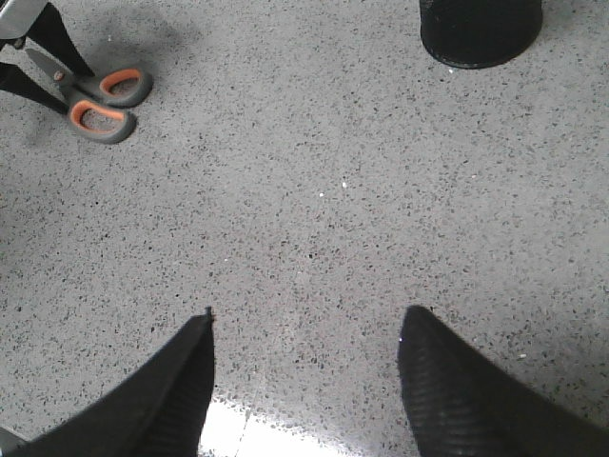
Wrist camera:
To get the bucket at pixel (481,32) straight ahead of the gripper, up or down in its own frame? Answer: It's up.
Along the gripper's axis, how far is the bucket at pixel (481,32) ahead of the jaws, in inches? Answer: That'd be 9.7 in.
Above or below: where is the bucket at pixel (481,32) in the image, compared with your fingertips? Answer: The bucket at pixel (481,32) appears above the fingertips in the image.
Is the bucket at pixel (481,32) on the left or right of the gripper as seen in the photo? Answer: Right.
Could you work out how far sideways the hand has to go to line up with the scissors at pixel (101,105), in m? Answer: For the scissors at pixel (101,105): 0.180 m left.
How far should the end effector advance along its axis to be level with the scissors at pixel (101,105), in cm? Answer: I'd say 33.2 cm.
